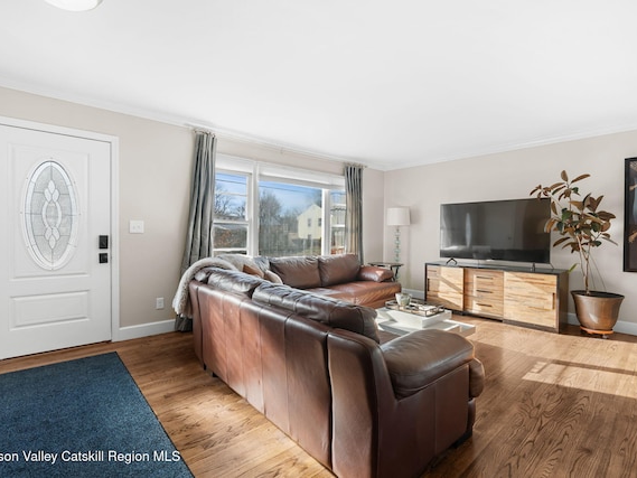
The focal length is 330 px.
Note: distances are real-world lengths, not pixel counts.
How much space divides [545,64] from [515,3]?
89 cm

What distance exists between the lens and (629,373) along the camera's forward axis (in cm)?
271

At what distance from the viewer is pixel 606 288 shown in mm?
3918

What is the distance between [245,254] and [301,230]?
1102 millimetres

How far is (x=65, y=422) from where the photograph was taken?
2067mm

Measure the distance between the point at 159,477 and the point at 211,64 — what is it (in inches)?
105

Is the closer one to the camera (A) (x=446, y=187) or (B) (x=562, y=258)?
(B) (x=562, y=258)

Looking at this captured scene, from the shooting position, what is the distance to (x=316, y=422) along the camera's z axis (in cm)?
160

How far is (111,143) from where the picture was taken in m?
3.46

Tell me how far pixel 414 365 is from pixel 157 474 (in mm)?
1349

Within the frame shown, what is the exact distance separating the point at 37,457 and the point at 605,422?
327 centimetres

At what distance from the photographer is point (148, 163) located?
3682 mm

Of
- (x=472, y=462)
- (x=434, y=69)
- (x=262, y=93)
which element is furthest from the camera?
(x=262, y=93)

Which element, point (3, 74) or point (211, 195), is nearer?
point (3, 74)

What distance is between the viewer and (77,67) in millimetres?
2693

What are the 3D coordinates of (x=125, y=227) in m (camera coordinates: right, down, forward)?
(-2.02, -0.12, 3.56)

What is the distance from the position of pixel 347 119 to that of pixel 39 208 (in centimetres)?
315

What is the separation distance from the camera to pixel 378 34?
2.12 metres

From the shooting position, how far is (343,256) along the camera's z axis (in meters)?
5.01

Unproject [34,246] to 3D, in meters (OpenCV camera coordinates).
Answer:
(-2.59, 0.07, 3.12)

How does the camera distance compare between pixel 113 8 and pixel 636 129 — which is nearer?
pixel 113 8

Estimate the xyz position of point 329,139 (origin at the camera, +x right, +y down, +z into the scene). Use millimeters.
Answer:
(162, -1367, 4536)

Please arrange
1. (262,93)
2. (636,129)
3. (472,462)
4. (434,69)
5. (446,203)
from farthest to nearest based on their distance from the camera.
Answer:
(446,203)
(636,129)
(262,93)
(434,69)
(472,462)
